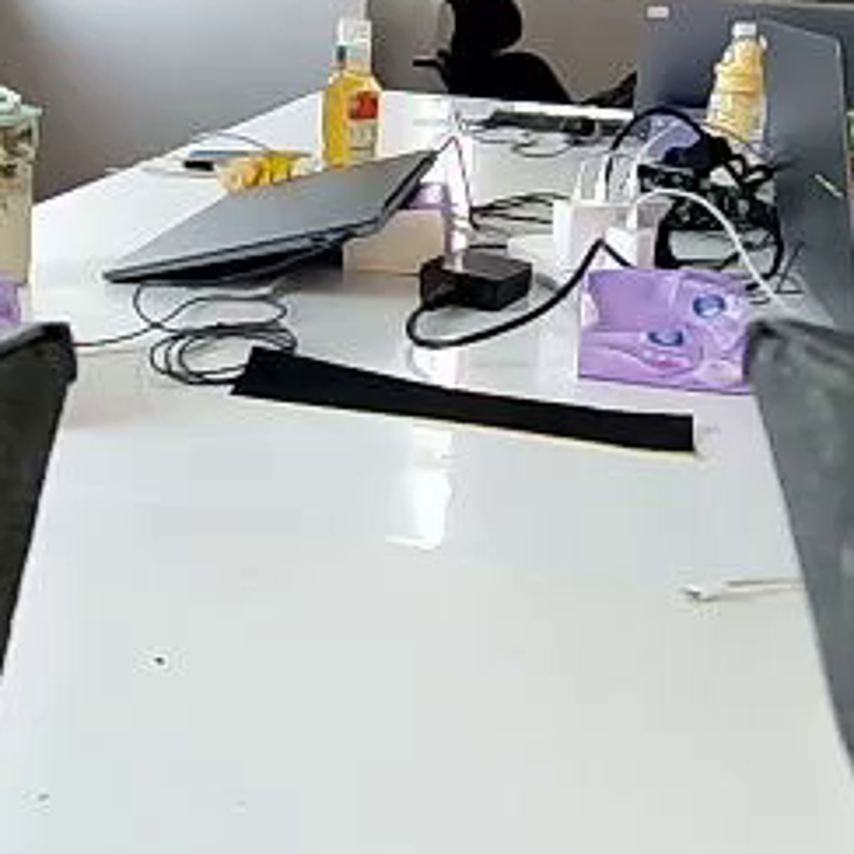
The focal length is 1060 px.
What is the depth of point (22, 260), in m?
0.815
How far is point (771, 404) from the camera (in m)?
0.098
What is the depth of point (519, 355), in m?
0.744
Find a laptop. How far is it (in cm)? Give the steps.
Pixel: (264, 229)
Endpoints: (111, 267), (410, 195)
Size in pixels = √((410 - 111)² + (267 - 195)²) = 308 px
Physical size ≈ 25.0 cm
Depth = focal length · physical size / size in pixels = 1060 · 25.0 / 308 = 86.0 cm
